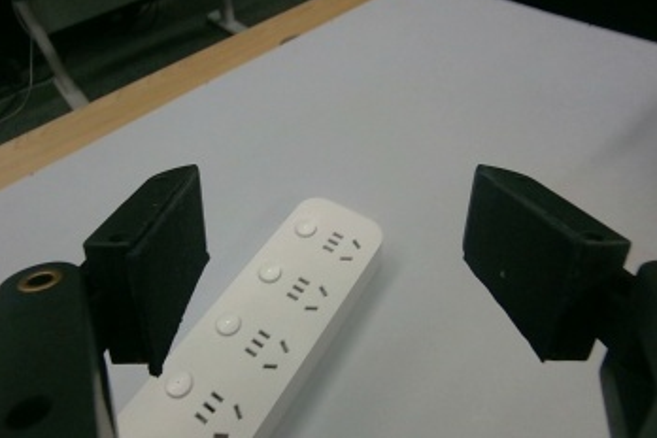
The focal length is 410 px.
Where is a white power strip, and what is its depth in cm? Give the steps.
Location: (272, 325)
Endpoints: (215, 303), (300, 373)
Apparent span = √((300 - 215)² + (373 - 303)²) = 110 px
True span ≈ 6.9 cm
Depth = focal length · true span / apparent span = 410 · 6.9 / 110 = 25.7 cm
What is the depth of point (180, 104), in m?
0.455
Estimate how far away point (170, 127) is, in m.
0.429
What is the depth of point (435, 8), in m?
0.572
